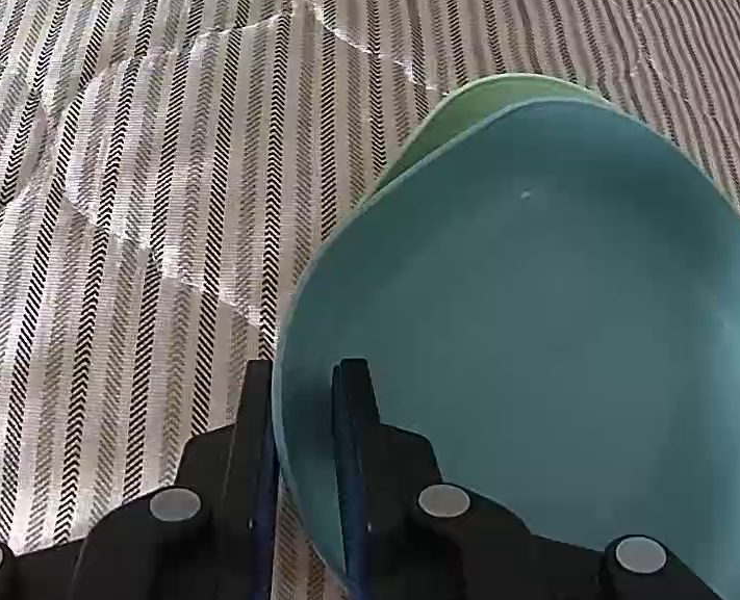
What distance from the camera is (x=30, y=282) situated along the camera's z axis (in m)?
0.155

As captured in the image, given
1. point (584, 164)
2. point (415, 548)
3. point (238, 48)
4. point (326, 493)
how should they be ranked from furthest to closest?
1. point (238, 48)
2. point (584, 164)
3. point (326, 493)
4. point (415, 548)

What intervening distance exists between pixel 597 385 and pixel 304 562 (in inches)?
3.40

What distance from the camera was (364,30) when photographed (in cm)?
21.2

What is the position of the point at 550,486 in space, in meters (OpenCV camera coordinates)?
(0.045, 0.047, 0.150)

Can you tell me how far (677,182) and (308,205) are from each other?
0.106 m

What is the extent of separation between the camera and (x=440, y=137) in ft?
0.521

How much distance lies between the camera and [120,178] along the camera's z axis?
0.173m

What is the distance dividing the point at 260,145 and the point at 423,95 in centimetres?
6.0

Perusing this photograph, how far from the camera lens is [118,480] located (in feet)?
0.481

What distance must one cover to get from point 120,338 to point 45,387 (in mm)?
24

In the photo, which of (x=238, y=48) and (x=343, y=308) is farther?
(x=238, y=48)

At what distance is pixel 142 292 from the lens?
6.45 inches

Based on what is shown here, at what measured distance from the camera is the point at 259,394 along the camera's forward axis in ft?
0.355

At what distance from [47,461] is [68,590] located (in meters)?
0.087

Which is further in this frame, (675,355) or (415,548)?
(675,355)

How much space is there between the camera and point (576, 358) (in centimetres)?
15.8

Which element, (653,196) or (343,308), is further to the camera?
(653,196)

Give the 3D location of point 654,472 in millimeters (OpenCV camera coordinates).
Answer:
(77, 48, 158)

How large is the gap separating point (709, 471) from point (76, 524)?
16.7 centimetres

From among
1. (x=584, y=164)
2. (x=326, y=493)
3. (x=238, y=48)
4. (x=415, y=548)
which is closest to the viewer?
(x=415, y=548)

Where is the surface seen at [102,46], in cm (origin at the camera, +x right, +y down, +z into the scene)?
(-8.7, -8.2, 18.4)

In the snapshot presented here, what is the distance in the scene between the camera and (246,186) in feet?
0.594
